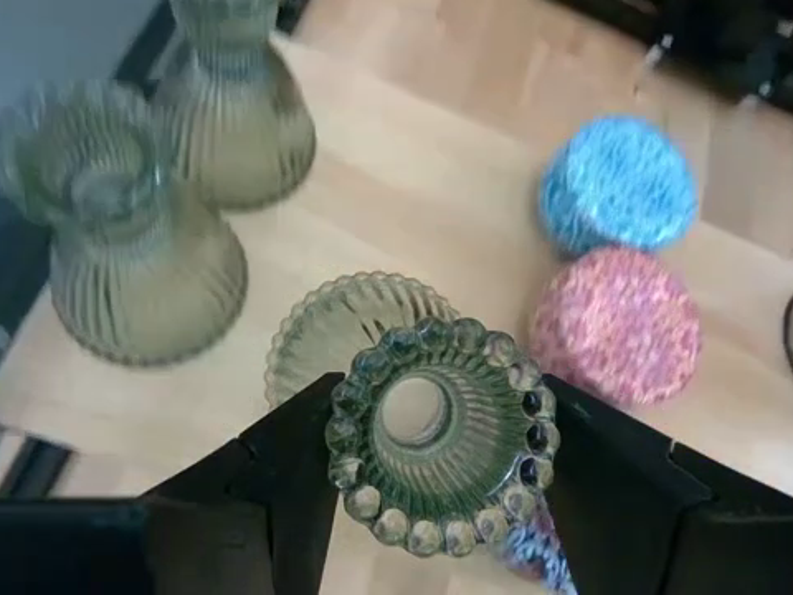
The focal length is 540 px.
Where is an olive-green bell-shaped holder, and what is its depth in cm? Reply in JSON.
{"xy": [415, 397], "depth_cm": 9.4}
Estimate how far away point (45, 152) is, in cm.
12.3
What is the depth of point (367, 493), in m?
0.085
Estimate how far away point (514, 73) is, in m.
0.467
